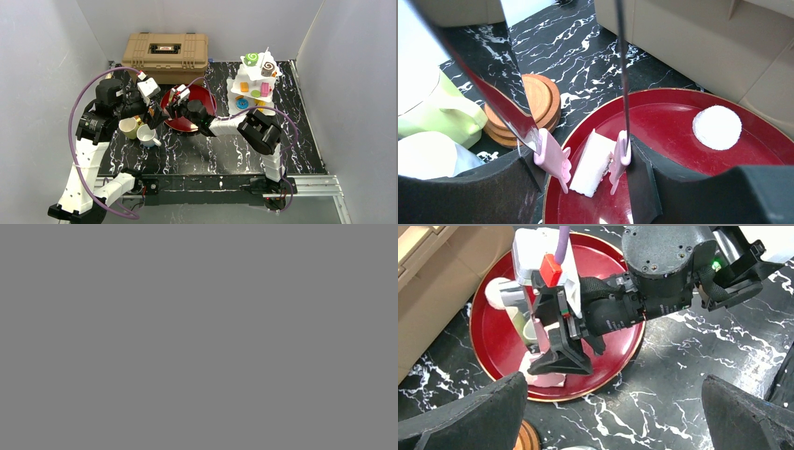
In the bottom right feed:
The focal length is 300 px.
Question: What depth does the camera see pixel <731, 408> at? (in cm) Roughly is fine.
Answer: Roughly 11 cm.

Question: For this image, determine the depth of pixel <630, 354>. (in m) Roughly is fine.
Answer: Roughly 0.46 m.

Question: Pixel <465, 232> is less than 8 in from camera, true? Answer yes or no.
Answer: No.

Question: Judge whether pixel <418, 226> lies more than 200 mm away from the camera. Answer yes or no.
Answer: Yes.

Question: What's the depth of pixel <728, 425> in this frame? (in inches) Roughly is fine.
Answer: Roughly 4 in.

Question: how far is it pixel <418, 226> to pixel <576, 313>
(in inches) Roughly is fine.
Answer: Roughly 10 in.

